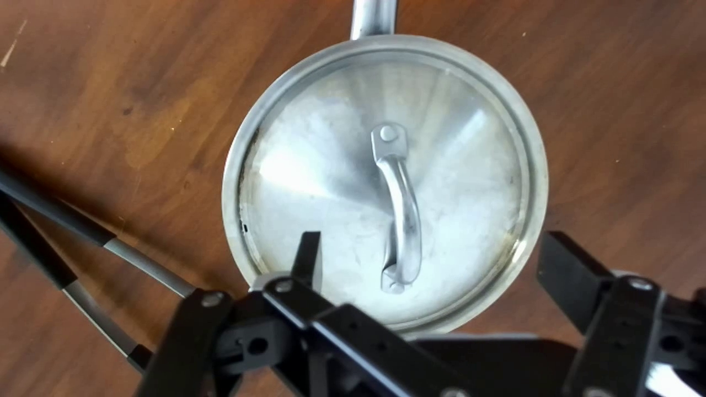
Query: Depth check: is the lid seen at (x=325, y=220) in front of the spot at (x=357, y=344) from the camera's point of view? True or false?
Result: false
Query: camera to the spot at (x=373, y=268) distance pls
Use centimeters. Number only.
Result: 24.1
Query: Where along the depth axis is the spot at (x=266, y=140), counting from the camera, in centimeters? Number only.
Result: 22.2
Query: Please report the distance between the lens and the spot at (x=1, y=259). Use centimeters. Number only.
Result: 33.6
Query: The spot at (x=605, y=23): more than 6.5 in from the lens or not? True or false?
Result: true
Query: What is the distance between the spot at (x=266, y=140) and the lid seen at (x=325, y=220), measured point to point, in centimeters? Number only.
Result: 5.5
